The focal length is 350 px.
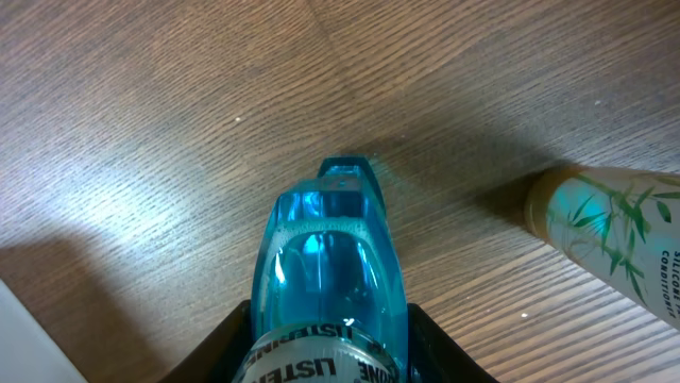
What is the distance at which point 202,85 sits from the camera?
201 mm

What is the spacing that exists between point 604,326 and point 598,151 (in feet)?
0.349

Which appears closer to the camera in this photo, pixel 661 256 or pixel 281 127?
pixel 661 256

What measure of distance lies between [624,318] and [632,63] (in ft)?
0.483

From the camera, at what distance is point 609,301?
0.204 meters

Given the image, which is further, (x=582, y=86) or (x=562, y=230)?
(x=582, y=86)

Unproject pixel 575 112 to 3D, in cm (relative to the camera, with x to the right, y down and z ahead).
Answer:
(13.1, -4.3, 18.8)

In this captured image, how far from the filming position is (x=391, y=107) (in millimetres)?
195

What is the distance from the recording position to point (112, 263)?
0.740 ft

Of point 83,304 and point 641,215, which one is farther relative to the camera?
point 83,304

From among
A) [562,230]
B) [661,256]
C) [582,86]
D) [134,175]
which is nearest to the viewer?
[661,256]

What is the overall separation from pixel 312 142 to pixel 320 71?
40mm

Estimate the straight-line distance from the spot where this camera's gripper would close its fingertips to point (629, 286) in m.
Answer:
0.109

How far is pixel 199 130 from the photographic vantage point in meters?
0.206

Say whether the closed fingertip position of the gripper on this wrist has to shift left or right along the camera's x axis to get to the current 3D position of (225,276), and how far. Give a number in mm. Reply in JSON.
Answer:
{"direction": "left", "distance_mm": 71}

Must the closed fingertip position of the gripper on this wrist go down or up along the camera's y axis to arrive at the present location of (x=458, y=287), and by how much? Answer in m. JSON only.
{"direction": "down", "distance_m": 0.024}

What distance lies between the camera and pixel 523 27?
183mm

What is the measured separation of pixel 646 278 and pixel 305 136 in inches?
6.36

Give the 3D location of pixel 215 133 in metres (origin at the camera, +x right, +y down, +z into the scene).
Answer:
(-0.073, -0.034, 0.205)

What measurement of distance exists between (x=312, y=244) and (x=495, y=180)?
0.152 meters

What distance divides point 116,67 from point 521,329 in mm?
292

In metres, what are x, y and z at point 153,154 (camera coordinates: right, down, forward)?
(-0.113, -0.022, 0.211)

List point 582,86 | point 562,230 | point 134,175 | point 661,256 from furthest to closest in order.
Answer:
point 134,175
point 582,86
point 562,230
point 661,256

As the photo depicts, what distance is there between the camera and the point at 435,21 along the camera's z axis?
0.186 meters

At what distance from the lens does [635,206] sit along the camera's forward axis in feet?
0.400

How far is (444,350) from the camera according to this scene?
6.5 centimetres

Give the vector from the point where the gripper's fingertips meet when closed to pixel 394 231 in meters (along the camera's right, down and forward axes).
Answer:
(0.035, -0.010, 0.112)
